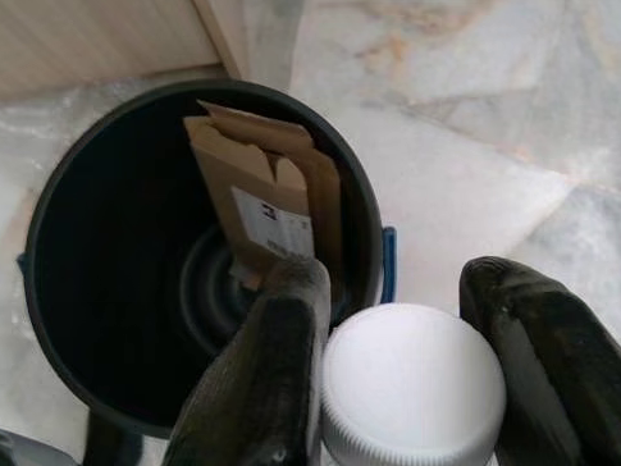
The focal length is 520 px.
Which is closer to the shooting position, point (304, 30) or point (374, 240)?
point (374, 240)

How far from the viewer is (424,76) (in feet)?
2.40

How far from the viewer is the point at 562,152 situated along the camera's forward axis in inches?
27.51

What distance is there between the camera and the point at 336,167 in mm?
453

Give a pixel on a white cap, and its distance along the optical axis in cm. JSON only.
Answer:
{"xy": [412, 394], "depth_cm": 7.1}

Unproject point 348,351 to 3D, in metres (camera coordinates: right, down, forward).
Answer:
(0.006, 0.018, 0.077)

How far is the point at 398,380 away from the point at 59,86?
73.1cm

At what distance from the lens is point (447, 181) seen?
702 millimetres

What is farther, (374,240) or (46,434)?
(46,434)

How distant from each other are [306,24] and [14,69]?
0.39 metres

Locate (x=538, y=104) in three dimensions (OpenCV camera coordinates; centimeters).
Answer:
(31.7, -17.9, 71.2)

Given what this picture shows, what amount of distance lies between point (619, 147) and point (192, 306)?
0.61 m

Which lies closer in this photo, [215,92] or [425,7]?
[215,92]

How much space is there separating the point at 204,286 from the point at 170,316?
0.227ft

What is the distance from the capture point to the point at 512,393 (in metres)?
0.07

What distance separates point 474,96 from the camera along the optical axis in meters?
0.72

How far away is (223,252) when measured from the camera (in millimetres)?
689

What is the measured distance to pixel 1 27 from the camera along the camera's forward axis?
0.54m
